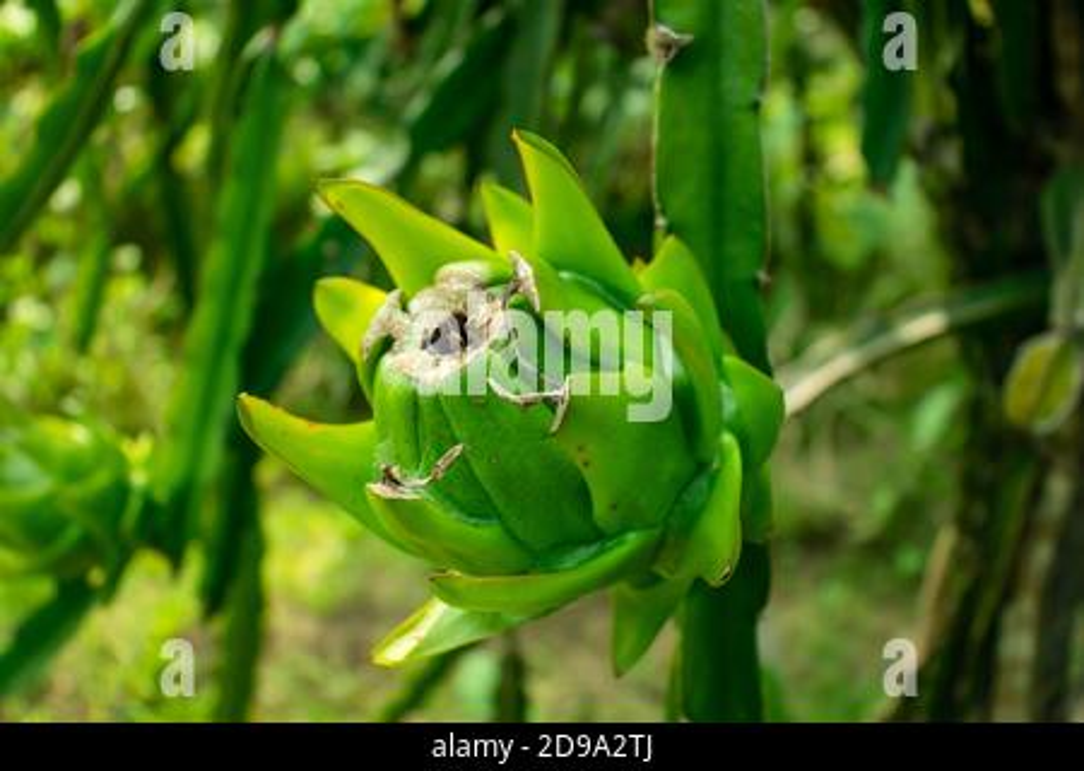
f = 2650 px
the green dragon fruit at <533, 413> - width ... 8.8 cm
